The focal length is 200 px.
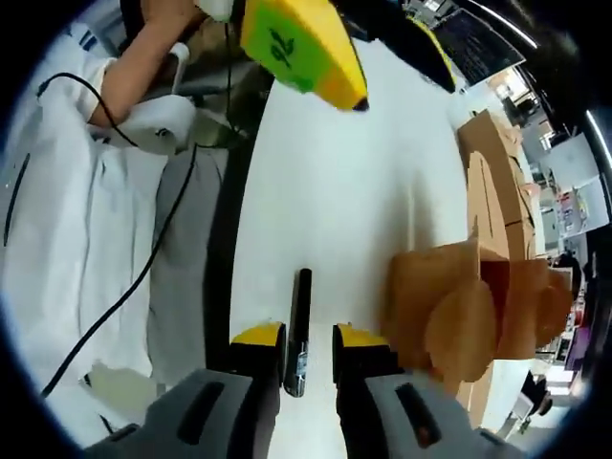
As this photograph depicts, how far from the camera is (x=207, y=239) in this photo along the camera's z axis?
0.822ft

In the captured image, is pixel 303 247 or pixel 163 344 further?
pixel 163 344

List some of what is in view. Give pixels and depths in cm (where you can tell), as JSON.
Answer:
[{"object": "open box", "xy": [459, 306]}, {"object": "black cable", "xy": [142, 276]}, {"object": "black pen", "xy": [300, 316], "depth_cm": 13.8}]

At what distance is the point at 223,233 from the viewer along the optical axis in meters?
0.262

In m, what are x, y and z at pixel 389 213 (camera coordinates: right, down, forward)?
(0.077, -0.016, 0.181)

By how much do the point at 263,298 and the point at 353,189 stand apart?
119mm

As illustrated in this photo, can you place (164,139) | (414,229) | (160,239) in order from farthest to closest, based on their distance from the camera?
(164,139) > (160,239) > (414,229)

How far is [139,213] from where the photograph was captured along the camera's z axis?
0.196 meters

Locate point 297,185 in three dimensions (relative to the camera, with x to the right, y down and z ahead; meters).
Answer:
(-0.009, -0.037, 0.163)

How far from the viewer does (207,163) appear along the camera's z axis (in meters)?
0.266

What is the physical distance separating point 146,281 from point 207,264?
9.3 centimetres

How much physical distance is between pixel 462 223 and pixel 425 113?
17.7 centimetres

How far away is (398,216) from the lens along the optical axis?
18.3cm

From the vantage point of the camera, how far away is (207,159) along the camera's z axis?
270 millimetres

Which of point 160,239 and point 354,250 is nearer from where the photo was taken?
point 354,250

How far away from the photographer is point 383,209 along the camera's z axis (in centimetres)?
18.0

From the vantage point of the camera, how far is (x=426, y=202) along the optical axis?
0.648ft

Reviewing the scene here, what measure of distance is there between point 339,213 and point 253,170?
8.0cm
